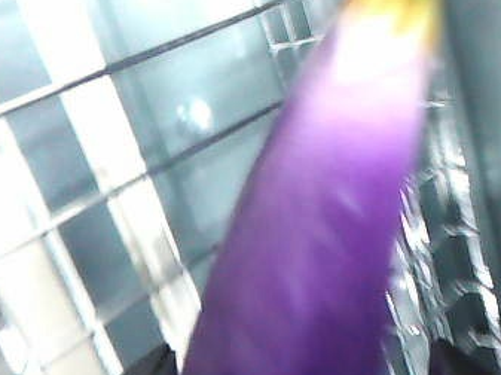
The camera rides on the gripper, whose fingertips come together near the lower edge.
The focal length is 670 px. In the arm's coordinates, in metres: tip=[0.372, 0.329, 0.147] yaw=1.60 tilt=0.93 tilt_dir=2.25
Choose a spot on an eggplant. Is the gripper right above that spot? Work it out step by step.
Eggplant: pixel (320, 267)
Spot straight below the gripper: (19, 336)
Error right in the picture ≈ -0.010 m, ignoring height (the point only appears right of the landing spot because of the viewpoint)
Error up in the picture ≈ 0.017 m
Picture right, in the arm's axes = (cos(yaw), sin(yaw)) = (cos(1.60), sin(1.60)) = (-0.029, 1.000)
Picture up, in the arm's axes = (-sin(yaw), cos(yaw)) = (-1.000, -0.029)
Move = error right × picture right + error up × picture up = -0.010 × (-0.029, 1.000) + 0.017 × (-1.000, -0.029) = (-0.017, -0.010) m
Goal = tip + move = (0.372, 0.329) + (-0.017, -0.010) = (0.355, 0.319) m
Length of the move = √((-0.017)² + (-0.010)²) = 0.01972 m
Lined up (within 0.02 m)? 0.01972 < 0.02, so yes
